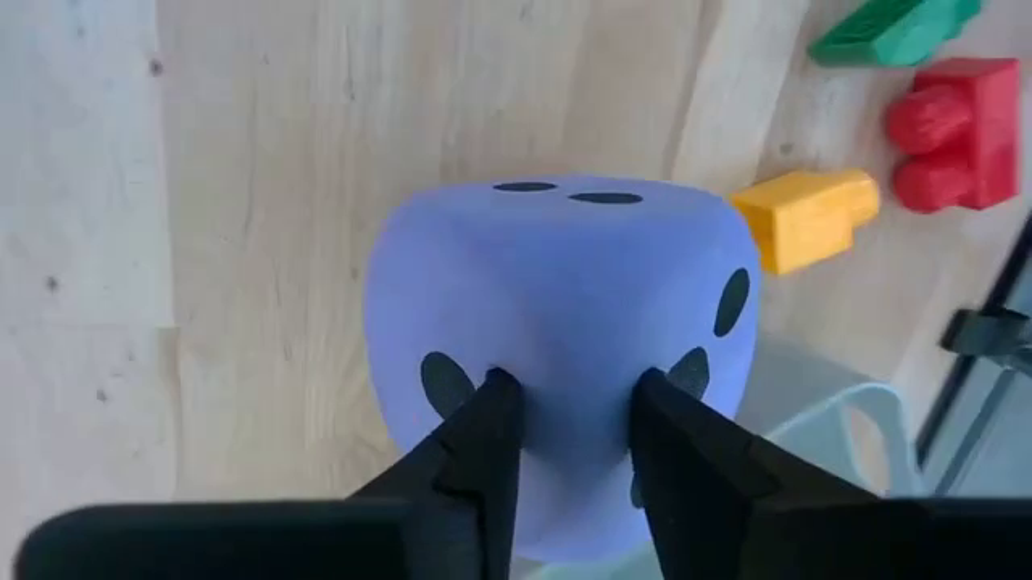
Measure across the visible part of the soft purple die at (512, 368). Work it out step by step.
Physical size: about 10.3 cm
Edges: (371, 368), (747, 368)
Apparent size = 747 - 371 = 376 px
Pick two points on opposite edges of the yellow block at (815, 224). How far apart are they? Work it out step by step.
Physical size: about 3.9 cm
Edges: (795, 172), (828, 255)
Apparent size = sqrt((828 - 795)^2 + (255 - 172)^2) = 89 px
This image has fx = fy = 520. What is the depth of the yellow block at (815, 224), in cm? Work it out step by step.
Depth = focal length * physical size / apparent size = 520 * 3.9 / 89 = 22.8 cm
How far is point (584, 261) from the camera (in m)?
0.099
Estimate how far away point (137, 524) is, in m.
0.035
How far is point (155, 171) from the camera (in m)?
0.175
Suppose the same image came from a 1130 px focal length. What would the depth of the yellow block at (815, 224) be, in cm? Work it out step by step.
Depth = focal length * physical size / apparent size = 1130 * 3.9 / 89 = 49.5 cm
